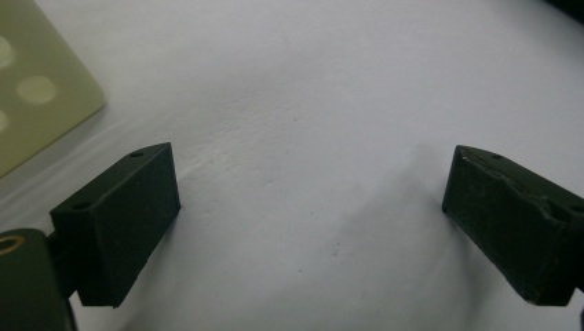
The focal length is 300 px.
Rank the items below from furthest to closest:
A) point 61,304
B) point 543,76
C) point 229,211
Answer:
point 543,76 → point 229,211 → point 61,304

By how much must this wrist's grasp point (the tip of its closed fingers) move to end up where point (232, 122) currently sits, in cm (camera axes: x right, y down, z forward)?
(-2.8, -1.2, 0.7)

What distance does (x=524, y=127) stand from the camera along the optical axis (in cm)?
11.9

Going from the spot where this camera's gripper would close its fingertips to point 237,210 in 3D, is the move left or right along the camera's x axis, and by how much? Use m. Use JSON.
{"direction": "left", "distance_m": 0.023}

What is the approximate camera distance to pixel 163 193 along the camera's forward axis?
0.271 ft

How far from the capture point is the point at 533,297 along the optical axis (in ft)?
0.21

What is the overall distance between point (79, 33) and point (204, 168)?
0.295ft

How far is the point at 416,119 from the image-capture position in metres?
0.12

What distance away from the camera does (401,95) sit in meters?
0.12

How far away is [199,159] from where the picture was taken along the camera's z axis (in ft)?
0.35

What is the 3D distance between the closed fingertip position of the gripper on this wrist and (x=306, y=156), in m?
0.002

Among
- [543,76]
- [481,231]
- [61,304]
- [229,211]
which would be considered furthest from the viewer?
[543,76]

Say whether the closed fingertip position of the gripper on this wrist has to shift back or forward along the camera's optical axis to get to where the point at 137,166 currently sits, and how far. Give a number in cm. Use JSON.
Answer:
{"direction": "back", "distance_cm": 3.4}

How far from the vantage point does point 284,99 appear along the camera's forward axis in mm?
120

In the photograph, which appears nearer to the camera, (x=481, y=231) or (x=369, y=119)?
(x=481, y=231)

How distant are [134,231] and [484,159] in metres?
0.09

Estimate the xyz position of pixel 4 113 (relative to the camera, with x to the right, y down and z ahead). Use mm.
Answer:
(-85, -15, 88)

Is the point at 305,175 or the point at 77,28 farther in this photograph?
the point at 77,28

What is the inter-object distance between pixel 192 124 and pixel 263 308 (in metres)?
0.07

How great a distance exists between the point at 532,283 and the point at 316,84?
0.307ft

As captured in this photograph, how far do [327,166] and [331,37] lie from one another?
64mm

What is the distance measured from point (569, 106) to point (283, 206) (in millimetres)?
127

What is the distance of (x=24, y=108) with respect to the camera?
9.1cm

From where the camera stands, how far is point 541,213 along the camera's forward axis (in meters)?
0.06

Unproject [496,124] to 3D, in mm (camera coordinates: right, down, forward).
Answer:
(82, -16, 119)

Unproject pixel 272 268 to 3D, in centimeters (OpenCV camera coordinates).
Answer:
(-0.6, 3.2, 9.3)

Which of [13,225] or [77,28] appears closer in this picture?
[13,225]
